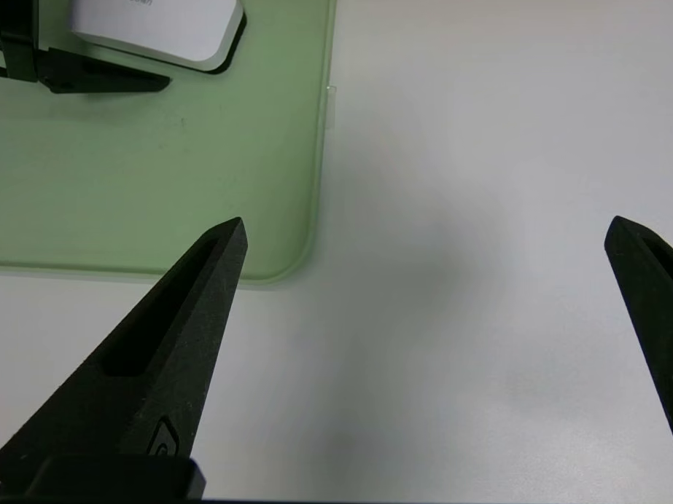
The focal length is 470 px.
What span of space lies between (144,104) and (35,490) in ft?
1.145

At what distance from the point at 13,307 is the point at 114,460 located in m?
0.365

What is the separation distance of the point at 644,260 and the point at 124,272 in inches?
12.75

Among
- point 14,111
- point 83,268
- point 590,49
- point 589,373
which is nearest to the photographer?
point 589,373

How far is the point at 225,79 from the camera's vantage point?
1.139 ft

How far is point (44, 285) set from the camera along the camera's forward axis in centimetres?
35.8

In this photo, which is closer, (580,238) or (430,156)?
(580,238)

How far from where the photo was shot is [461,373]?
272 millimetres

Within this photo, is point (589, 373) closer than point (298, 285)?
Yes

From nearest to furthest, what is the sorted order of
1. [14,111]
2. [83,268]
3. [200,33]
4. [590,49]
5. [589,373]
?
[589,373] < [590,49] < [200,33] < [83,268] < [14,111]

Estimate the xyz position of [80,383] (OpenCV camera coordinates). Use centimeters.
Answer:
(-3.8, 2.0, 7.5)

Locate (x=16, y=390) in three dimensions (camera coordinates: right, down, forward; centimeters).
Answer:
(-22.1, 9.7, 34.9)

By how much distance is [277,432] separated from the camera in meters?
0.295

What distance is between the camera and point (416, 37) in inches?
12.49

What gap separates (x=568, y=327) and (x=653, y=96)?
152mm

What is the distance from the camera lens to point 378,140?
0.311 meters

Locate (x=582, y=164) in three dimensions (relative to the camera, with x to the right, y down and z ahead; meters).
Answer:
(0.150, -0.054, 0.274)

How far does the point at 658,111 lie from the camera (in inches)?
10.53

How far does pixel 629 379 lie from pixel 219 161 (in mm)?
292

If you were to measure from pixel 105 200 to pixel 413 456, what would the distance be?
0.899 feet

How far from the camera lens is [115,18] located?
0.342 metres

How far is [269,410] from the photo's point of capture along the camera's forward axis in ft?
0.981

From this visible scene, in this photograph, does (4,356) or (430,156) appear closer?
(430,156)
